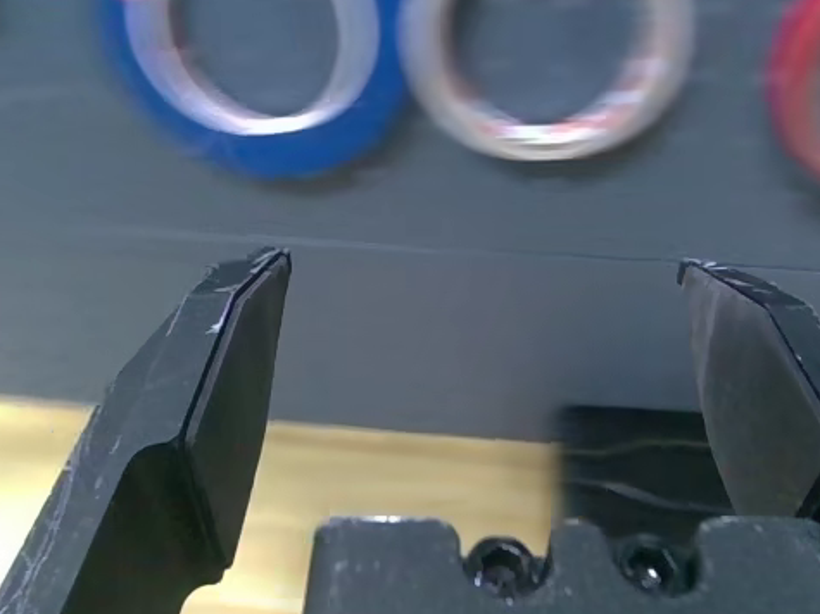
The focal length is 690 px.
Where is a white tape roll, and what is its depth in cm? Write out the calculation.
Position in the image: (649, 80)
Edge pixels: (401, 25), (693, 25)
Span in pixels = 693 - 401 = 292 px
Physical span ≈ 10.3 cm
Distance from the camera = focal length · physical span / span in pixels = 690 · 10.3 / 292 = 24.3 cm
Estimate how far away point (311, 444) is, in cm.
38.1
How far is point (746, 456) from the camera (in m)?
0.101
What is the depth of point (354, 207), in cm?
29.8
